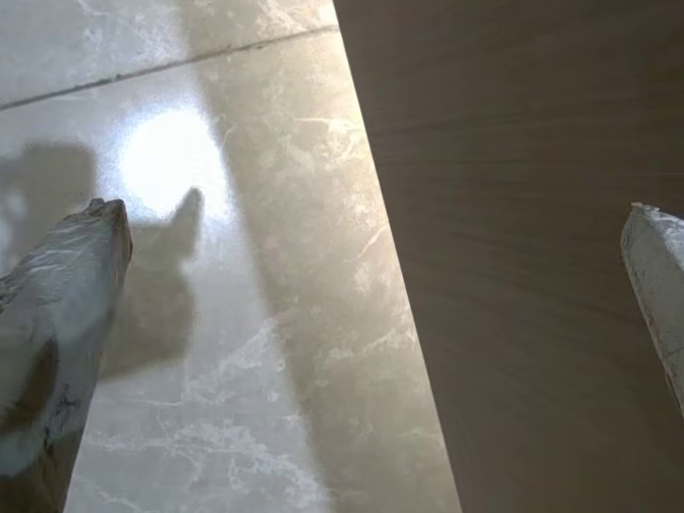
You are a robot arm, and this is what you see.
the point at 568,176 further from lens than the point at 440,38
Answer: no
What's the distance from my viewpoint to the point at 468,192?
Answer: approximately 32.3 cm
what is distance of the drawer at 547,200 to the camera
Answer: approximately 26.5 cm
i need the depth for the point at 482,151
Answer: approximately 30.0 cm
